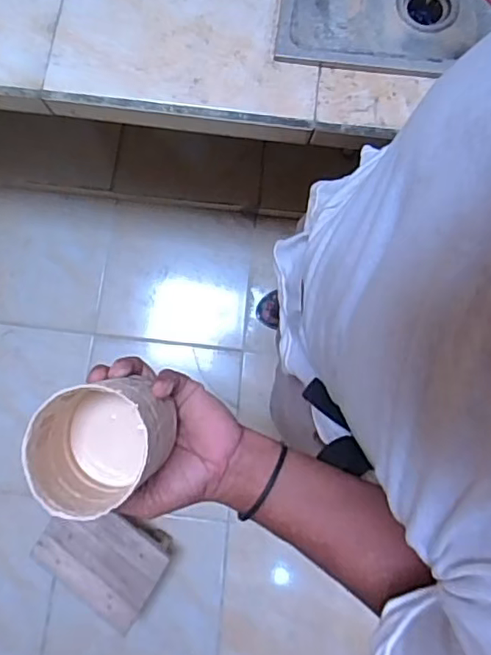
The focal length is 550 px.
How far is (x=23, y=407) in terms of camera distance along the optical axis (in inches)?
59.50

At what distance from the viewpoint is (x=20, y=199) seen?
58.70 inches

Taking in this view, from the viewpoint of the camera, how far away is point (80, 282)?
1.513 meters

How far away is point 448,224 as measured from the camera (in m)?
0.274

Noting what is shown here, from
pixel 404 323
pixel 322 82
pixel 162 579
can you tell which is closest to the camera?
pixel 404 323

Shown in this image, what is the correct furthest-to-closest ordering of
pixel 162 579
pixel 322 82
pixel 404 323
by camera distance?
pixel 162 579, pixel 322 82, pixel 404 323

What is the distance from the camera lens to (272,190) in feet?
4.662

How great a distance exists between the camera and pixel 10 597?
1508 millimetres

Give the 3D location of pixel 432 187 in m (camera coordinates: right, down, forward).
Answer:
(0.100, -0.079, 0.294)

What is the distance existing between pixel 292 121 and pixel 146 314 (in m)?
0.890

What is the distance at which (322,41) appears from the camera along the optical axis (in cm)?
73.6

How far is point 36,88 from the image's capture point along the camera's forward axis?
73.2cm

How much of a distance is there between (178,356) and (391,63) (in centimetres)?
98.5

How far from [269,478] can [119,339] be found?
109.9cm

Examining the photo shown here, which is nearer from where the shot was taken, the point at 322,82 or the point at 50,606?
the point at 322,82

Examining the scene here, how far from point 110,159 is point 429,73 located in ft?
2.812

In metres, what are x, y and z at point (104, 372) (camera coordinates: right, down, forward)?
(-0.124, 0.030, 0.495)

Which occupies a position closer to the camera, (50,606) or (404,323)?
(404,323)

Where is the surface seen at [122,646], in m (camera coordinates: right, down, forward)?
(-0.297, 0.695, 1.512)

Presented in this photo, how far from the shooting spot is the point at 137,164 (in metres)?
1.339

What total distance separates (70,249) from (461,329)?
4.535ft

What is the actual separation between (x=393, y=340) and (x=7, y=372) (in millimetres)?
1400
